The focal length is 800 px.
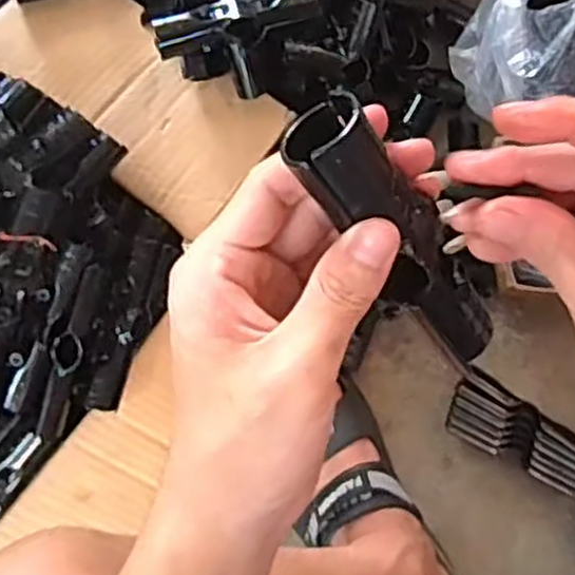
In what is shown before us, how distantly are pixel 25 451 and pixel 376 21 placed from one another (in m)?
0.432

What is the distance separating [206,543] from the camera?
0.287m

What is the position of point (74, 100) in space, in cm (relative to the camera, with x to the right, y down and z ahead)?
(-17.2, -15.4, 66.9)

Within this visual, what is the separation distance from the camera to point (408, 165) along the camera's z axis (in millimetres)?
290

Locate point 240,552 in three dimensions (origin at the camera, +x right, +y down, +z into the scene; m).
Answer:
(-0.014, 0.088, 0.294)

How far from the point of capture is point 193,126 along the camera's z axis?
679mm

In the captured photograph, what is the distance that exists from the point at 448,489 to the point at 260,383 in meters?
0.542

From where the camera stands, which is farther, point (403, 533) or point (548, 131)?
point (403, 533)

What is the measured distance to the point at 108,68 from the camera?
0.680 metres

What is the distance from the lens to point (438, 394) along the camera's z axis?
75.9 centimetres

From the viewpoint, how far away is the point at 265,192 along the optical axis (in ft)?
0.941

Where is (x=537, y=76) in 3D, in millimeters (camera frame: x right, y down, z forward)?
(218, -183, 659)

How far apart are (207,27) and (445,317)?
1.282ft

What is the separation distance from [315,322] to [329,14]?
0.471 meters

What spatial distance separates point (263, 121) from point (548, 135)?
45.2 centimetres

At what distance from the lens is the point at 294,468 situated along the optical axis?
280 mm

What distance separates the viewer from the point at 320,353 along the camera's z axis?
0.267 metres

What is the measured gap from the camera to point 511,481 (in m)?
0.749

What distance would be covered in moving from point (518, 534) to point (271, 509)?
0.537 metres
